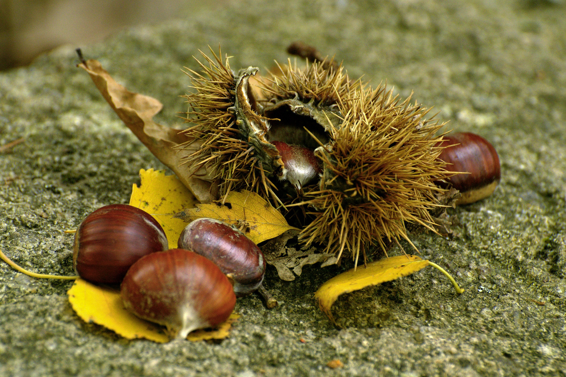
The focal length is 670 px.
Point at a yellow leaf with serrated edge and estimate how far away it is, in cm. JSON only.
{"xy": [126, 321], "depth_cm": 17.5}
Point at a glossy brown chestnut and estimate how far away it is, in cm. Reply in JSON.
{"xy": [178, 292], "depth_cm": 16.8}
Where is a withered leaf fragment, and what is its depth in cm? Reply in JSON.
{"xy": [149, 128], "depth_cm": 22.1}
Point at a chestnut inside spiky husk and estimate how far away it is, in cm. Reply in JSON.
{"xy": [336, 133], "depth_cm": 19.0}
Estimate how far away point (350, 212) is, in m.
0.19
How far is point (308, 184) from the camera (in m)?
0.20
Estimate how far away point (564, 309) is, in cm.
20.4
